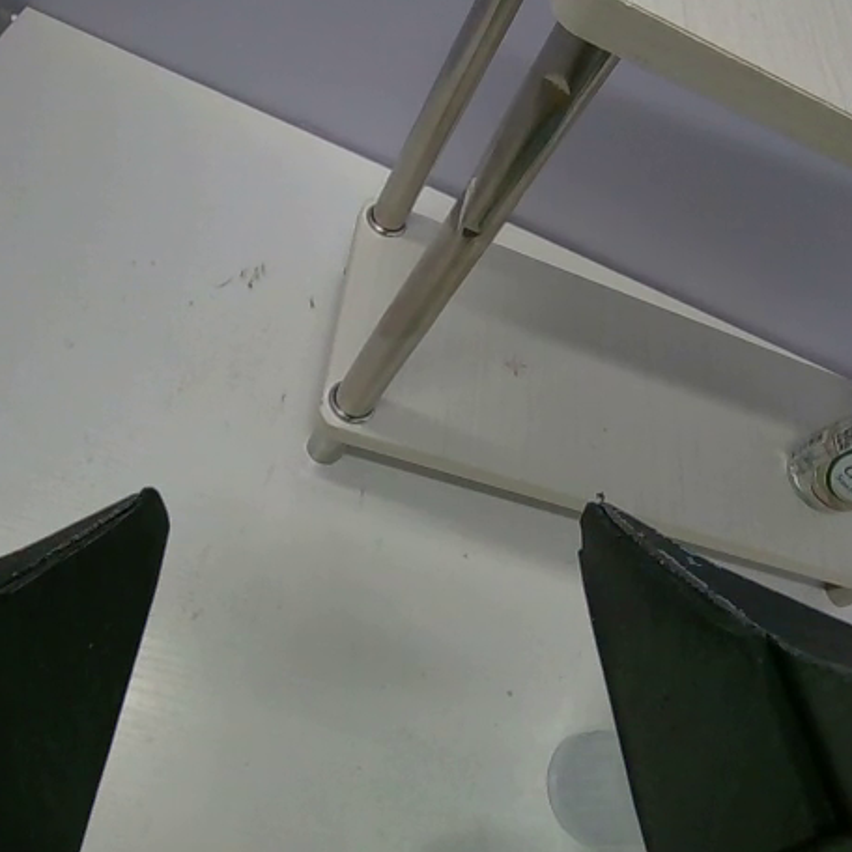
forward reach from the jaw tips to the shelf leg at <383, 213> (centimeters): 37
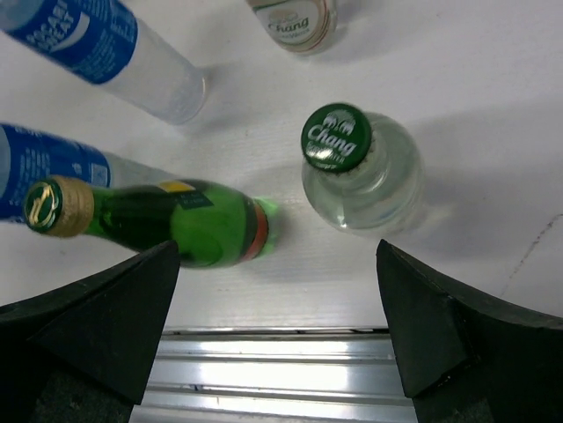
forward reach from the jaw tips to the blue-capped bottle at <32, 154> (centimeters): 8
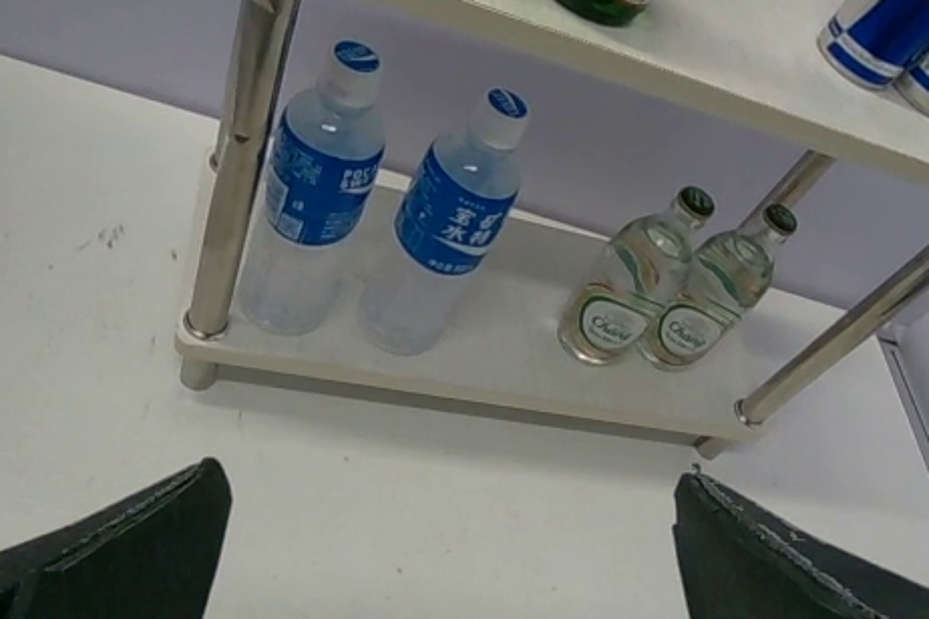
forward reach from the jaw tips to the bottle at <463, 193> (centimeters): 30
